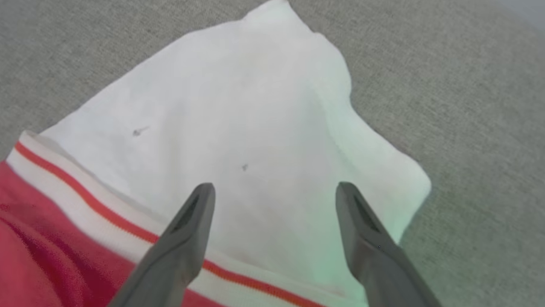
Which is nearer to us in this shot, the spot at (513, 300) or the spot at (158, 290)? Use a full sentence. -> Looking at the spot at (513, 300) and the spot at (158, 290), the camera sits closer to the spot at (158, 290).
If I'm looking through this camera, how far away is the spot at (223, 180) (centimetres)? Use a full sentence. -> The camera is separated from the spot at (223, 180) by 13.9 cm.
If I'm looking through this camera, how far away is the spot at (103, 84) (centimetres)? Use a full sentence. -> Measured from the camera, the spot at (103, 84) is 14.4 cm away.
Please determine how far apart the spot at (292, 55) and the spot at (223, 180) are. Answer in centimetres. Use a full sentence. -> The 3D distance between the spot at (292, 55) and the spot at (223, 180) comes to 7.3 cm.
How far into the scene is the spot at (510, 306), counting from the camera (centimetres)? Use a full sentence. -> Looking through the camera, the spot at (510, 306) is about 13.9 cm away.
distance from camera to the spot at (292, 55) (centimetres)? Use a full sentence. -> The z-distance from the camera to the spot at (292, 55) is 15.5 cm.
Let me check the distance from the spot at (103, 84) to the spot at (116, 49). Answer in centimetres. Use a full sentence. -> As the crow flies, the spot at (103, 84) to the spot at (116, 49) is 2.0 cm.
